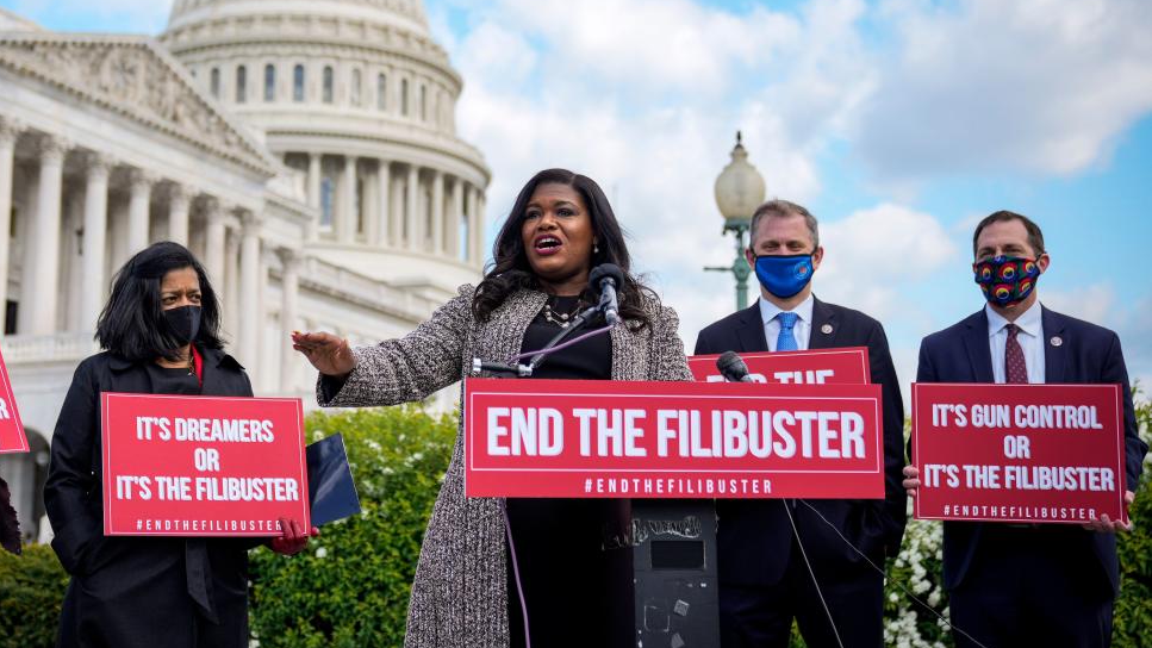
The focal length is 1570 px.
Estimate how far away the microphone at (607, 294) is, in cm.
546.5
